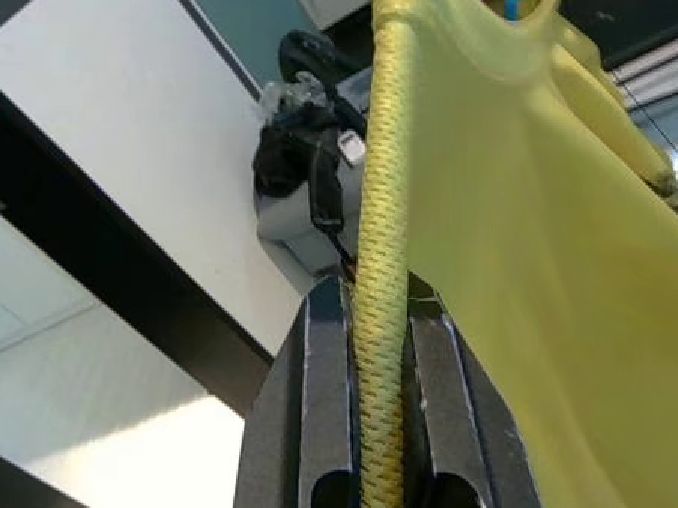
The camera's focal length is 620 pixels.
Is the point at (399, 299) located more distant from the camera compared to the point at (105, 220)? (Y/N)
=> N
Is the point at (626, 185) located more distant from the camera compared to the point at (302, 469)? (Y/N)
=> Y
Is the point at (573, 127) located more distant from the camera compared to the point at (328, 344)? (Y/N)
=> Y
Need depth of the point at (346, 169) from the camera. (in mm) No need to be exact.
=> 1262 millimetres
